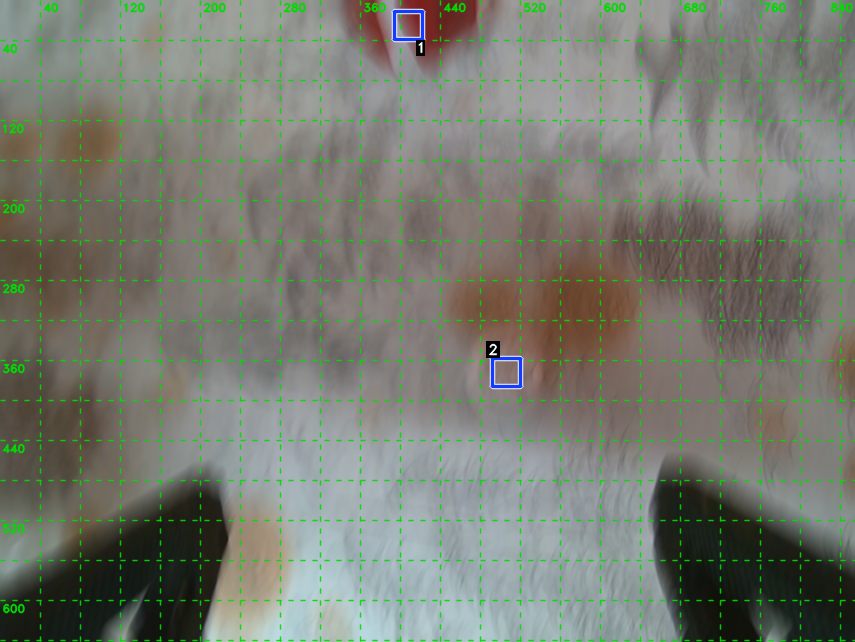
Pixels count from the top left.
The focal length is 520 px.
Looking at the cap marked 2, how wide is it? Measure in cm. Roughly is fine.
around 3 cm

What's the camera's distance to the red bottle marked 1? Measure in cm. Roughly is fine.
around 22 cm

